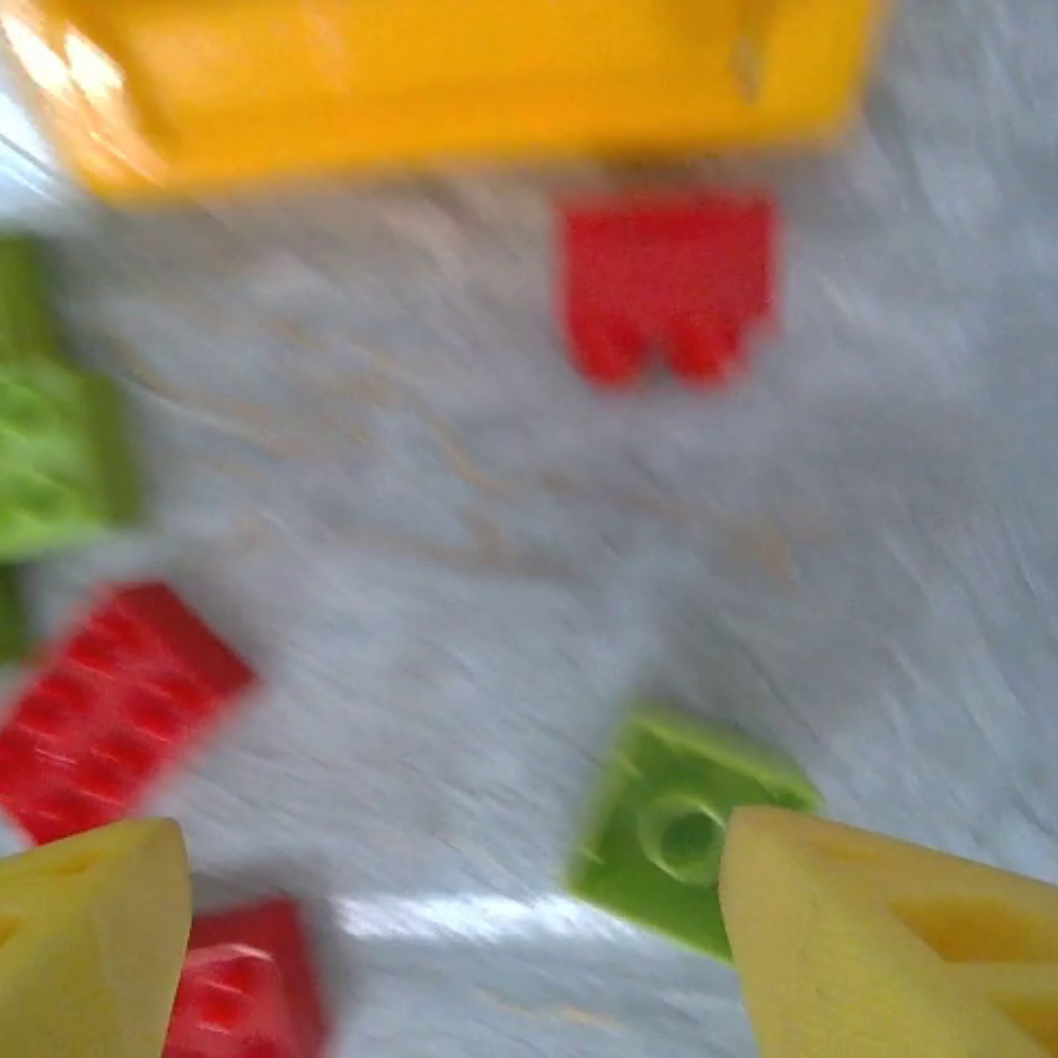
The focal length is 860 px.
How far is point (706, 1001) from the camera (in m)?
0.158
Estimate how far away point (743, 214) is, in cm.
12.3
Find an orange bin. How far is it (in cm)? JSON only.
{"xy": [444, 78], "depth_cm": 12.4}
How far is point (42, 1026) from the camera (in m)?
0.063
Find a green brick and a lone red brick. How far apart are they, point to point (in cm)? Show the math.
Green brick: at (686, 827), depth ≈ 13.8 cm
Lone red brick: at (664, 283), depth ≈ 12.6 cm
Gap across the image ≈ 8.4 cm
Depth gap = 13.8 - 12.6 = 1.2 cm
Total distance = sqrt(gap across the image^2 + depth gap^2) = sqrt(8.4^2 + 1.2^2) = 8.5 cm
